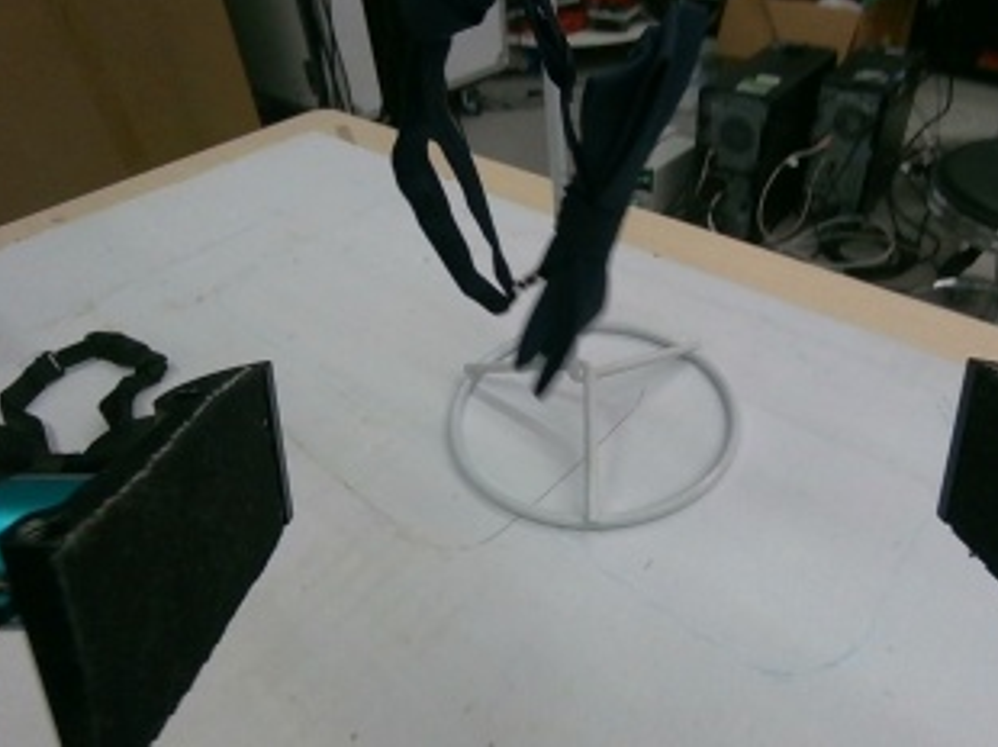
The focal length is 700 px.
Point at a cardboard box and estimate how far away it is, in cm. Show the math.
Location: (761, 17)
Endpoints: (724, 25), (913, 13)
Size in the image = √((913 − 724)² + (25 − 13)²) = 189 px
Real size ≈ 60.0 cm
Depth = focal length × real size ÷ size in the image = 700 × 60.0 ÷ 189 = 222.2 cm
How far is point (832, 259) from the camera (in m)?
1.587
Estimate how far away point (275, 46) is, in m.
2.084
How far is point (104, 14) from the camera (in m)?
1.652
